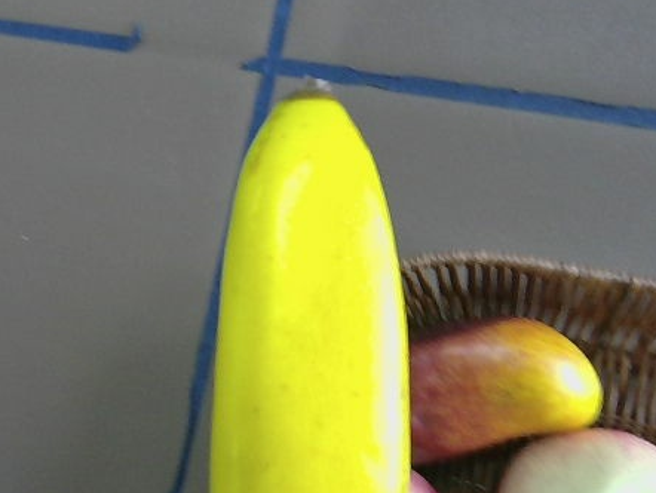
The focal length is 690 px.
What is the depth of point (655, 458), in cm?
27.6
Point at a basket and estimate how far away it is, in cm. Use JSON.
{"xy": [643, 331], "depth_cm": 31.1}
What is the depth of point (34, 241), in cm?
43.9
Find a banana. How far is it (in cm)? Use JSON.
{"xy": [310, 453], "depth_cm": 11.5}
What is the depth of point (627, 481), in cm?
26.5
